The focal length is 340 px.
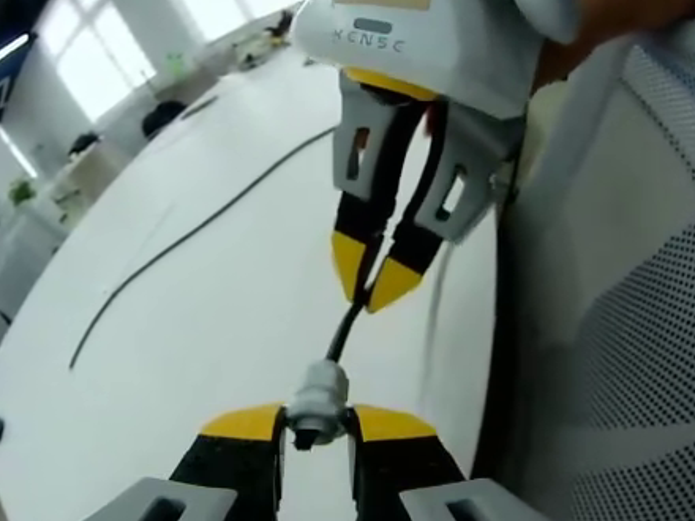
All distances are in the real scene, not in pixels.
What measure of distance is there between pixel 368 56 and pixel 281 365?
0.272 m

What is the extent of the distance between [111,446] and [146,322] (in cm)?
17.9

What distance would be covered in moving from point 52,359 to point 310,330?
533 mm

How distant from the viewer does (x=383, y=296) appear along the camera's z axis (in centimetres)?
17.4

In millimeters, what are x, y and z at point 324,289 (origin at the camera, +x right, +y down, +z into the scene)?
(-23, 29, 332)

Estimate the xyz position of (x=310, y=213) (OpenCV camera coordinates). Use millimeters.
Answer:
(-47, -59, 419)

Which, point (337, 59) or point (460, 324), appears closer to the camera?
point (337, 59)

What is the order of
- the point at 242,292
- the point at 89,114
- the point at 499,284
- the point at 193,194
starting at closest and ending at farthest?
the point at 499,284
the point at 242,292
the point at 193,194
the point at 89,114

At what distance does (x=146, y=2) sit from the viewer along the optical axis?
179.1 centimetres

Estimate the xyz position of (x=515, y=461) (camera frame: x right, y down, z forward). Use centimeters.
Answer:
(12.2, 14.0, 18.3)

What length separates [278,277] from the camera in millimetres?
366

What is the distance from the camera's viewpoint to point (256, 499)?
55mm

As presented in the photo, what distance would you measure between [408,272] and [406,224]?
0.078 feet

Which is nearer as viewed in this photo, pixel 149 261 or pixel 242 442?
pixel 242 442

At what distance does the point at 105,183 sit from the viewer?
2.824 m

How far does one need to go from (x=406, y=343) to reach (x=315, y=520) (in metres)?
0.159

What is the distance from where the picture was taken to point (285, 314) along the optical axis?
0.327 meters

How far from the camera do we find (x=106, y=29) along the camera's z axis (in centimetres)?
199.8

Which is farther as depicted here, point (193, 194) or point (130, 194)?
point (130, 194)

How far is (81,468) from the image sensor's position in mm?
256

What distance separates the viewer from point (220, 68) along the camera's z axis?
86.76 inches

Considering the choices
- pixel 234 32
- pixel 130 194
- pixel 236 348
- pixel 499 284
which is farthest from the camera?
pixel 234 32

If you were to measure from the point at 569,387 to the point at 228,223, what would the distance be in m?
0.465
